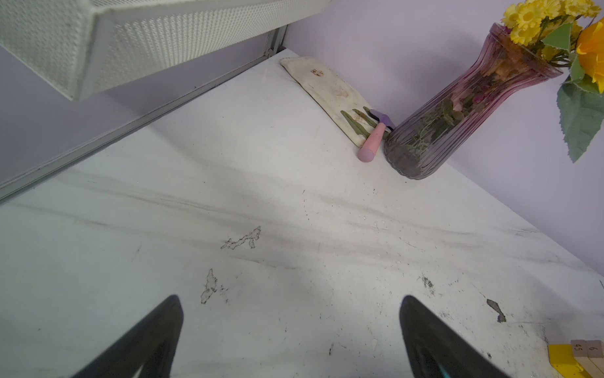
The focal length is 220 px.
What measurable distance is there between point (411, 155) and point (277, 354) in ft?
1.150

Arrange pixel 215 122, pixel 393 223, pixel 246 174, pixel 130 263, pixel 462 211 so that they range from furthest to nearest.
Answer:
pixel 462 211
pixel 393 223
pixel 215 122
pixel 246 174
pixel 130 263

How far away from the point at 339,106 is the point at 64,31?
1.366 feet

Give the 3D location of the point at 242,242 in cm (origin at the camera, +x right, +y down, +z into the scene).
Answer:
(-6.4, 5.4, 23.8)

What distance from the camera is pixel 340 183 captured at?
34.4 centimetres

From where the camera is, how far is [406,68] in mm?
463

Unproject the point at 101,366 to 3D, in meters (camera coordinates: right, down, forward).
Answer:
(-0.055, 0.046, 0.060)

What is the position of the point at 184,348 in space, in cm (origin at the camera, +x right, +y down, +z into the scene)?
(-9.4, 11.9, 17.7)

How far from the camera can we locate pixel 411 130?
39.0 centimetres

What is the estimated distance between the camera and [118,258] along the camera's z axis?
0.189 metres

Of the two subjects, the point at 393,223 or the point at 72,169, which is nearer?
the point at 72,169

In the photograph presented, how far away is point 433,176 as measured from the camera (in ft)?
1.503

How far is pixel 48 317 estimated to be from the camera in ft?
0.509

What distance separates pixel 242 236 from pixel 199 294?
0.212 feet

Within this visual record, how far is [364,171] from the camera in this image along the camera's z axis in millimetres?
383

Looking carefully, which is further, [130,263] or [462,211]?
[462,211]

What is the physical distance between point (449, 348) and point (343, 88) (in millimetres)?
481

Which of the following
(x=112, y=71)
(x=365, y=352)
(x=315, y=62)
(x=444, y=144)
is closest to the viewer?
(x=112, y=71)

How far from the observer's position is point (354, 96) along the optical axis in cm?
48.6

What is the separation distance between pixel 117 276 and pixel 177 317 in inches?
5.50

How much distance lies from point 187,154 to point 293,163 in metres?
0.142

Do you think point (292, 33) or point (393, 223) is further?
point (292, 33)

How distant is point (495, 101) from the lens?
12.22 inches
